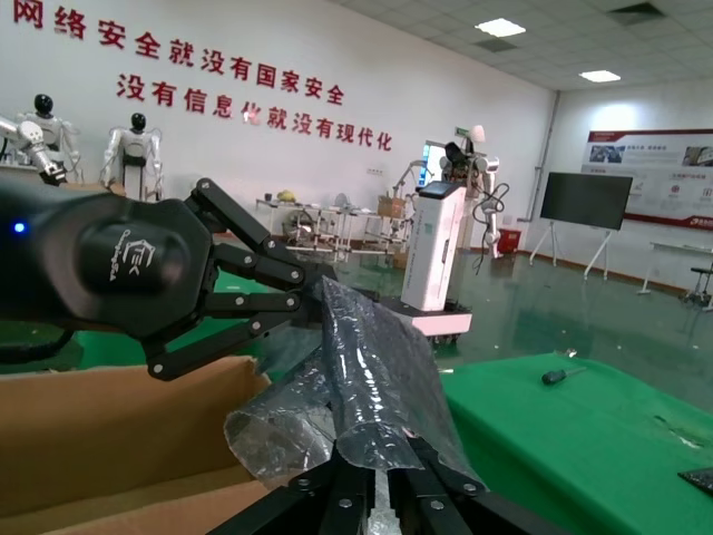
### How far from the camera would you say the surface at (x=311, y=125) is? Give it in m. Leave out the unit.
5.81

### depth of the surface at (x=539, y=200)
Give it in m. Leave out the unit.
7.99

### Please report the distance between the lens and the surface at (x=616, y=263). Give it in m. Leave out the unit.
7.04

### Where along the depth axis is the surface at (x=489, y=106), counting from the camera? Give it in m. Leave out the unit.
7.13

